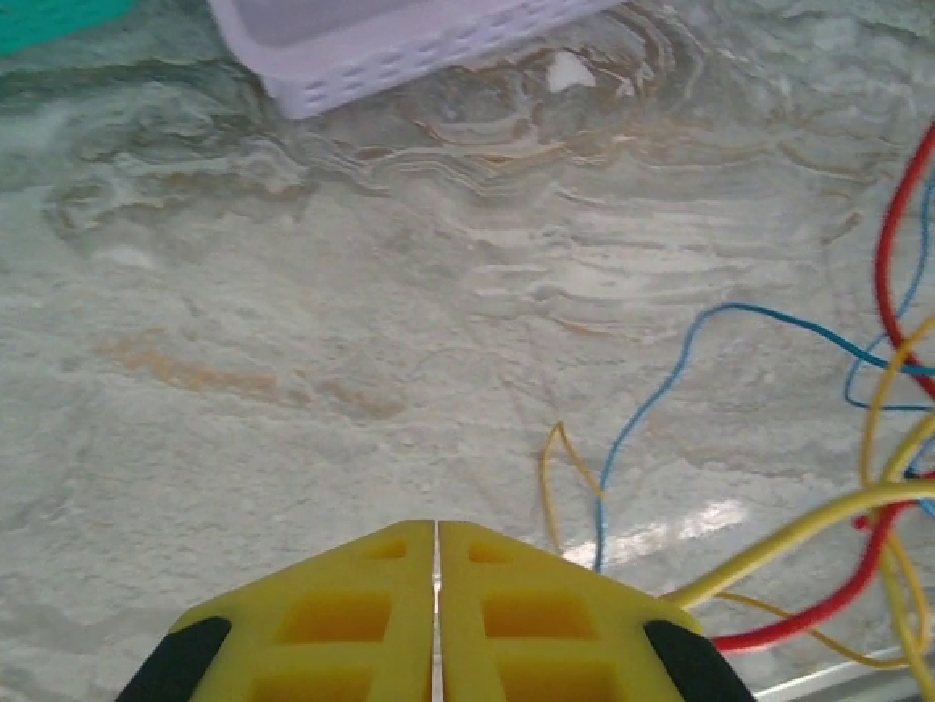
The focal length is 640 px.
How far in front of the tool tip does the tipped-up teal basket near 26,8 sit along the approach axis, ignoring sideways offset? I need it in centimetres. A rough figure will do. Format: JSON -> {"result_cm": 16}
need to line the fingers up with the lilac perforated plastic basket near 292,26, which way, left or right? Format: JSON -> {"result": "left"}
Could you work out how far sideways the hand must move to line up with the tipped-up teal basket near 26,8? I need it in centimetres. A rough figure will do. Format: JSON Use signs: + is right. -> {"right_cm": -14}
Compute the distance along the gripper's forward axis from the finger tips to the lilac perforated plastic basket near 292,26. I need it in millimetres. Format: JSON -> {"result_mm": 218}
